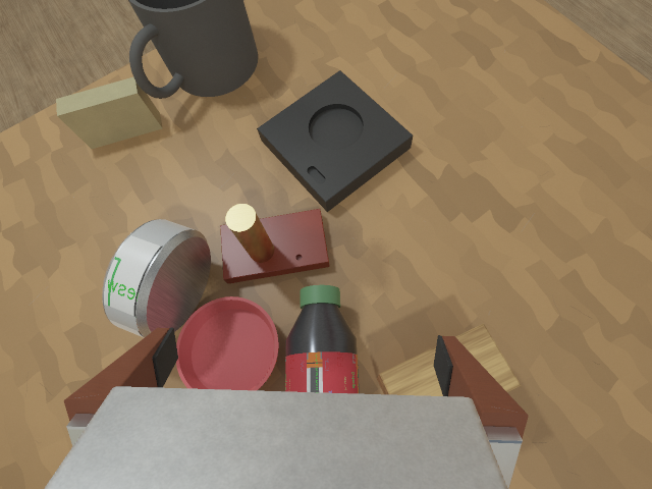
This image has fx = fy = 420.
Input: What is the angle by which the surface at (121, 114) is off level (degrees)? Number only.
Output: 90
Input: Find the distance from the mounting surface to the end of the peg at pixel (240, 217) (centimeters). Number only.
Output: 7
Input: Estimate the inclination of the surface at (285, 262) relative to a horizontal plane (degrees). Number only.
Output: 0
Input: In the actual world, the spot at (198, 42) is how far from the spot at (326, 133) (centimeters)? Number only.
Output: 13
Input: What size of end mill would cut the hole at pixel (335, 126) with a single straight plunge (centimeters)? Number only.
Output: 5
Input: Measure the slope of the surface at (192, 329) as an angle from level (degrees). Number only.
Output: 74
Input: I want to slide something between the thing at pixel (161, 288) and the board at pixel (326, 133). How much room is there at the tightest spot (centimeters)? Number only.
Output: 10
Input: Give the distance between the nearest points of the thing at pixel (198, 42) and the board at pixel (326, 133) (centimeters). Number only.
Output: 7
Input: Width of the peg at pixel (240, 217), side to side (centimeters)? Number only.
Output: 2
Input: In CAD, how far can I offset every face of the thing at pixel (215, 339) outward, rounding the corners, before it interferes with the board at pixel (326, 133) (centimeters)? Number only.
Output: 10
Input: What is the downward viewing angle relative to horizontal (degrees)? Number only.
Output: 68
